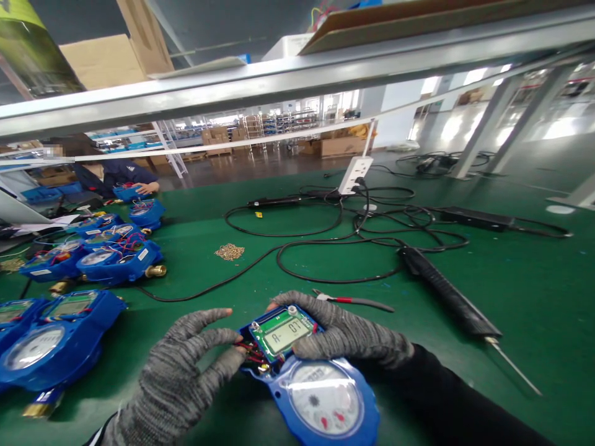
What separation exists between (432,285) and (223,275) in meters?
0.40

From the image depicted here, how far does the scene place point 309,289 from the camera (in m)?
0.40

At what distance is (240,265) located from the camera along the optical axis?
1.514 feet

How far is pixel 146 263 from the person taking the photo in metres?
0.39

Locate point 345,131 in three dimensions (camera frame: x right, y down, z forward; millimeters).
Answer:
(1115, -2999, 5219)

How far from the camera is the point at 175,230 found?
65.5 centimetres

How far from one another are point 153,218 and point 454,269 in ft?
2.78

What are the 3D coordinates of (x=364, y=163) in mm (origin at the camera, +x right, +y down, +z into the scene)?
(198, -246, 673)

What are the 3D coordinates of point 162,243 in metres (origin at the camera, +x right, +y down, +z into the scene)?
(-0.449, 0.093, 0.556)

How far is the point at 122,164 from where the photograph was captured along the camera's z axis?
3.304 feet

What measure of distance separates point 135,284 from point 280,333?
16.10 inches

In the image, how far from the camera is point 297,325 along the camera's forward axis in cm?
23.7

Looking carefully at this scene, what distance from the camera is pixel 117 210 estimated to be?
901 millimetres

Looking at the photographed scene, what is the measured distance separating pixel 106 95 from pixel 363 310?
64.3 centimetres

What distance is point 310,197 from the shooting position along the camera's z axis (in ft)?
2.69

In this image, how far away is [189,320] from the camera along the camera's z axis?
19.8 cm

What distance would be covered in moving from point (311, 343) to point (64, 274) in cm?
59.7

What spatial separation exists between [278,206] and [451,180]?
0.78 metres
